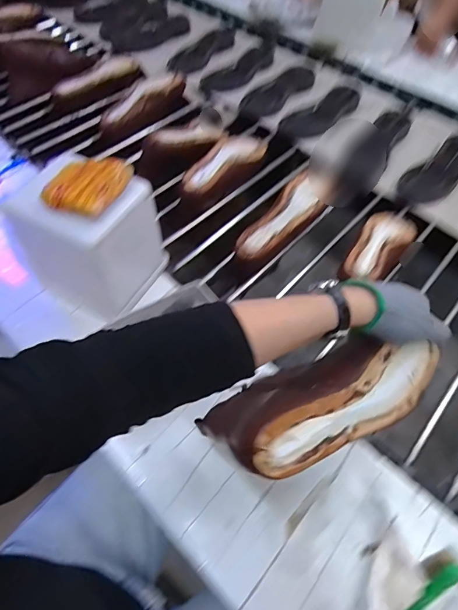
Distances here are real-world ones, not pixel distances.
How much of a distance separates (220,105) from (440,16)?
27.85 inches

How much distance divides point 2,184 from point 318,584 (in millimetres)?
812

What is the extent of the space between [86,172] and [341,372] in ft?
1.258

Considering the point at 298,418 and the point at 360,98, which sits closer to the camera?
the point at 298,418

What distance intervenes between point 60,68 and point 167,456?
1049mm

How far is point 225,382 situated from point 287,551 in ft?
0.763

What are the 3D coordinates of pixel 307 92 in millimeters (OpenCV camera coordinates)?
(204, -548, 1047)

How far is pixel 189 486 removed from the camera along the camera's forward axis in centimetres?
47.5

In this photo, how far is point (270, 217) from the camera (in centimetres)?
70.5

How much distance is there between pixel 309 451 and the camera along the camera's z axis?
1.209 ft

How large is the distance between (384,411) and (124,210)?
0.377 metres

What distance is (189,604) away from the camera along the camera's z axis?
1.725 ft

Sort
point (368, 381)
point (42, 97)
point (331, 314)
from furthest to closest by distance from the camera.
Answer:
1. point (42, 97)
2. point (368, 381)
3. point (331, 314)

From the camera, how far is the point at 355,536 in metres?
0.449

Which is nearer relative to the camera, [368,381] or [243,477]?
[368,381]

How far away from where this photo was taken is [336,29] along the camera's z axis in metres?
1.126

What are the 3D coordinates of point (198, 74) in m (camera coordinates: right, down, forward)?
(-0.082, -0.630, 1.110)

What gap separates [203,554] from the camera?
0.437 meters

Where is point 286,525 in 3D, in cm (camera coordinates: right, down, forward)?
(6.4, 24.8, 45.5)

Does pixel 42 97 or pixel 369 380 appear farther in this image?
pixel 42 97

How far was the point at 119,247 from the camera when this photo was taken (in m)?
0.518

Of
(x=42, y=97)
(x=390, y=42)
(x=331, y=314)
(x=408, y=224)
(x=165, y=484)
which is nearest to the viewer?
(x=331, y=314)

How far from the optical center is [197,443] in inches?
19.78
